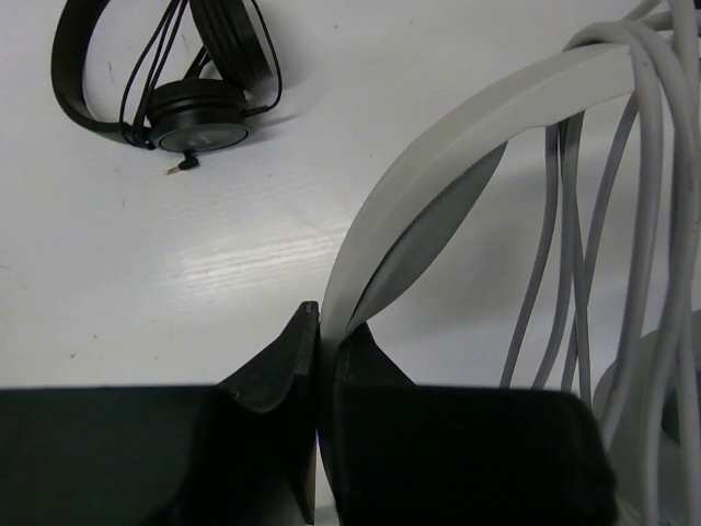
range to point (665, 262)	0.31 meters.
the wide headband at (438, 153) depth value	0.09 meters.
nearer the camera, point (287, 341) or point (233, 347)	Point (287, 341).
point (504, 373) camera depth	0.32 meters.
range point (665, 262) to the wide headband at (438, 153)	0.30 meters.
viewer distance to point (204, 315)	0.34 meters.
